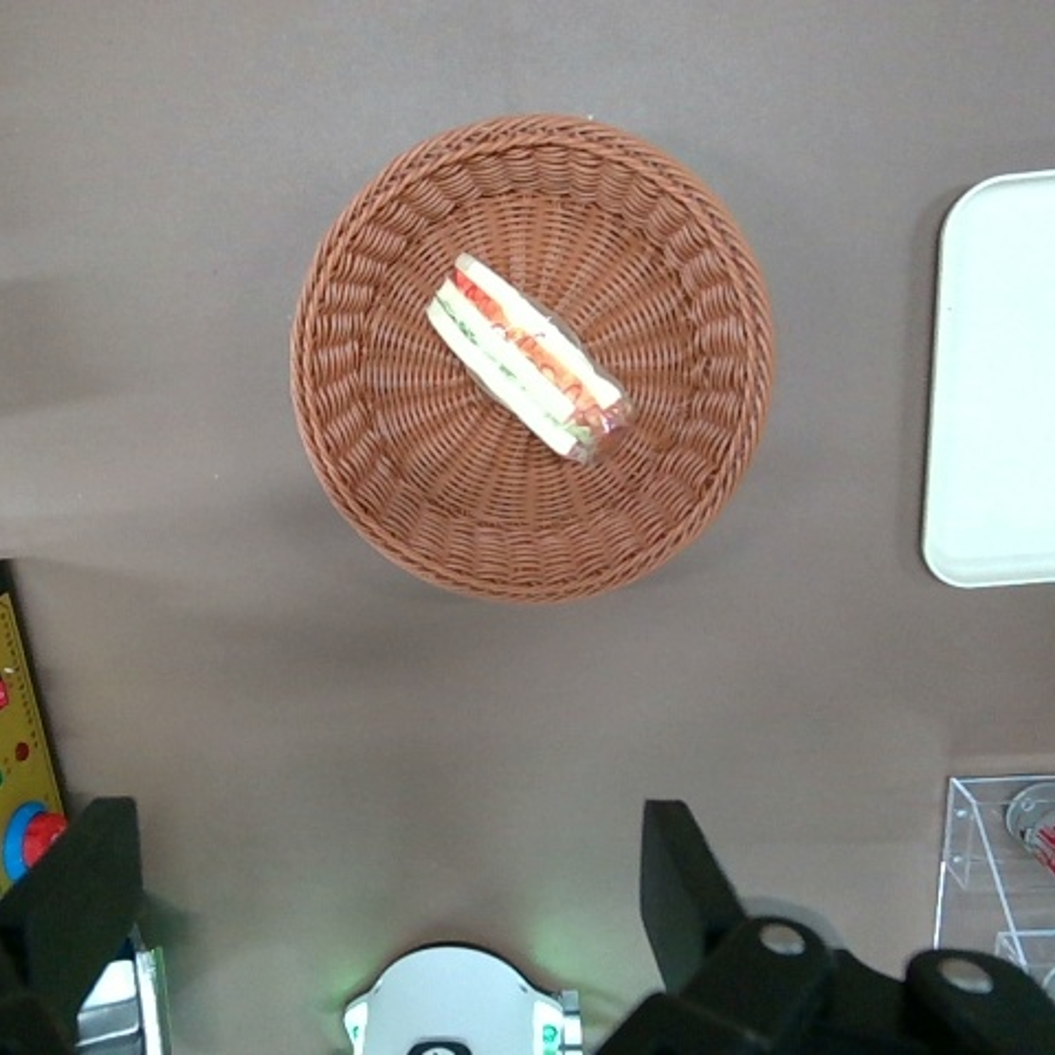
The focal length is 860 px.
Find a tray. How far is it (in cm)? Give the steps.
Pixel: (1042, 429)
Edges: (1040, 172), (1040, 581)
Size in pixels = 581 - 172 = 409 px
Real size: about 26.8 cm
Depth = focal length * real size / size in pixels = 860 * 26.8 / 409 = 56.4 cm
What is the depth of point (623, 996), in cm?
72.1
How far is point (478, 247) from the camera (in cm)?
54.0
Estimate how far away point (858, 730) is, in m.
0.636
